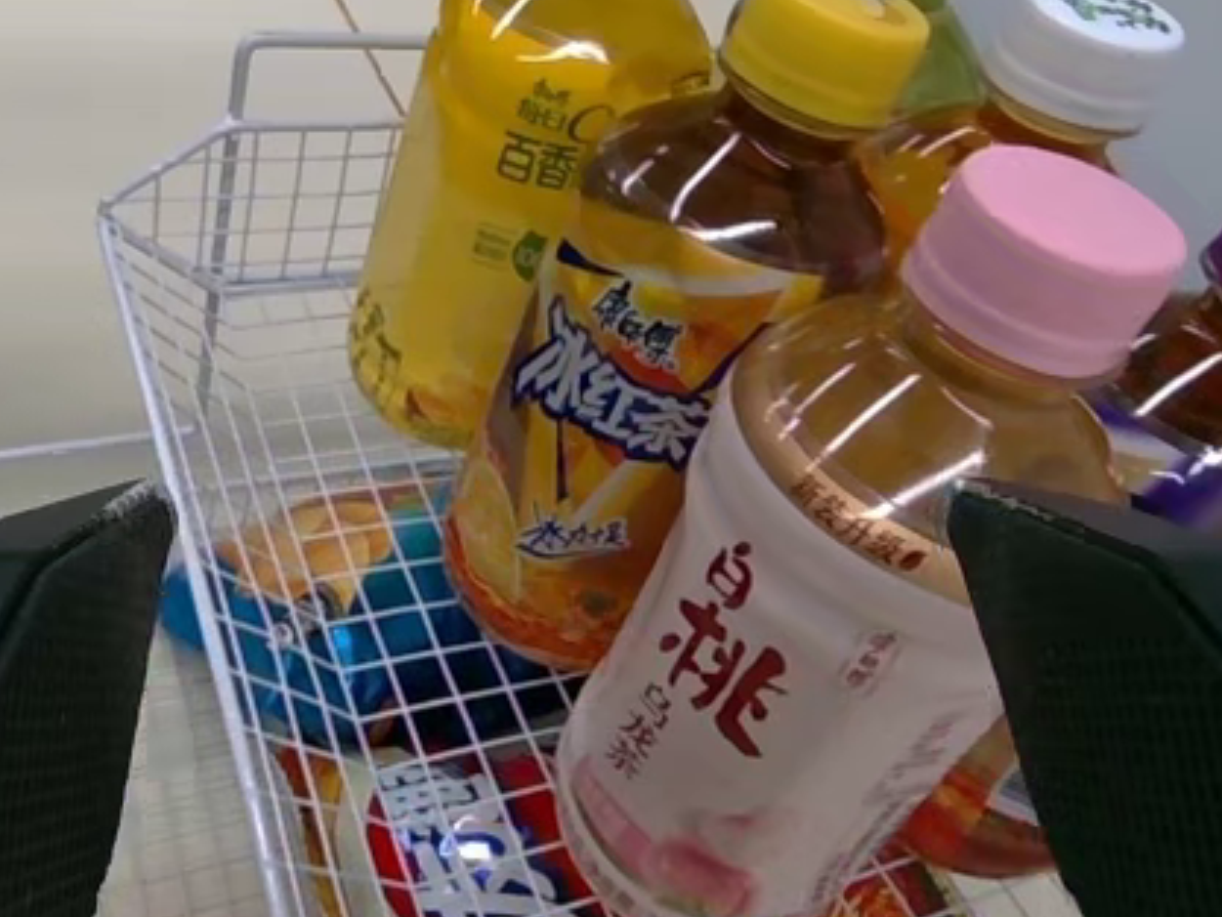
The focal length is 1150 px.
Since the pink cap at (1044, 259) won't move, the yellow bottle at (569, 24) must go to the right in the image to meet it.
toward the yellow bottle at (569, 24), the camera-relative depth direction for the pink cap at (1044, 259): farther
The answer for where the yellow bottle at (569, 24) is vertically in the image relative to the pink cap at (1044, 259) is up.
